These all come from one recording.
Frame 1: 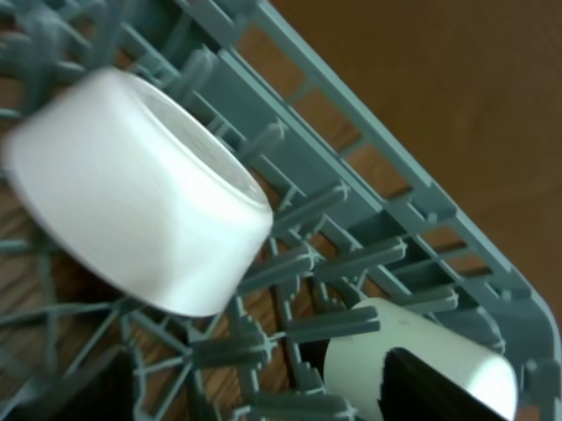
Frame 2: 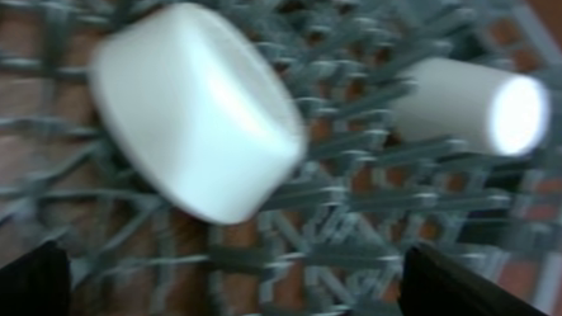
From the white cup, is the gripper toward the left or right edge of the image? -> right
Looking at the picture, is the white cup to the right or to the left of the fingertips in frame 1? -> right
